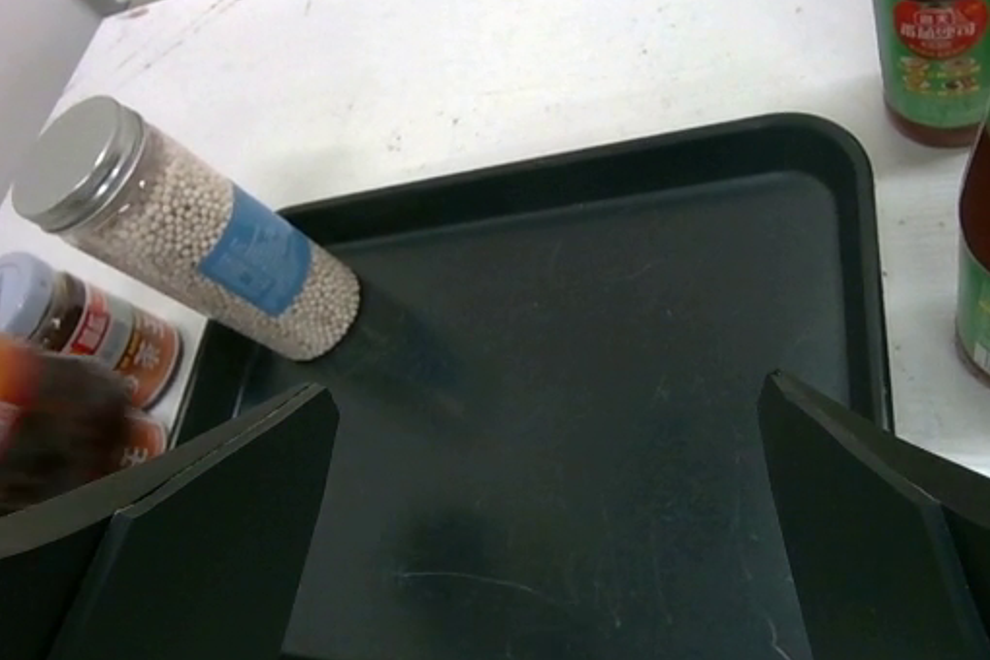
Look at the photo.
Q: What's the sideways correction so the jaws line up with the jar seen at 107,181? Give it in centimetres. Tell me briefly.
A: Looks like 16.9 cm to the left.
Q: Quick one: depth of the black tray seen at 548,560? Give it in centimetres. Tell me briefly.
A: Around 30.0 cm.
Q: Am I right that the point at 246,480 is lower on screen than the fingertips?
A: Yes.
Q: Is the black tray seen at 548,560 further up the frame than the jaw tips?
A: No.
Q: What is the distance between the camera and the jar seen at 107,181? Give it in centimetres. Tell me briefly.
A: It's 28.7 cm away.
